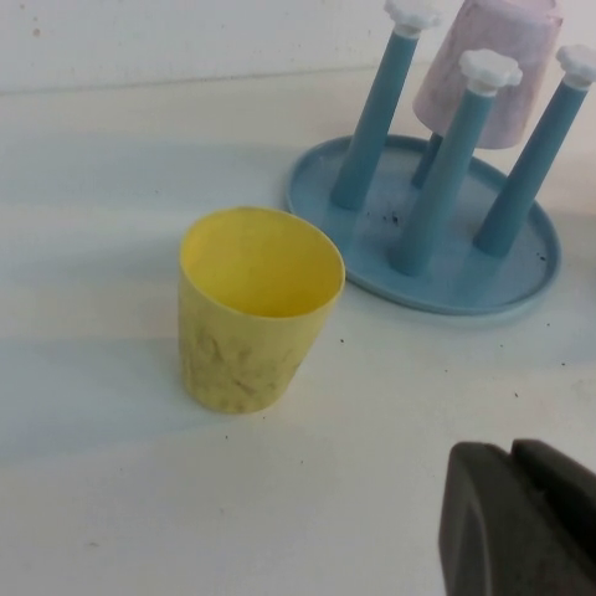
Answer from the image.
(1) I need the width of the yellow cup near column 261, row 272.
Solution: 74 mm
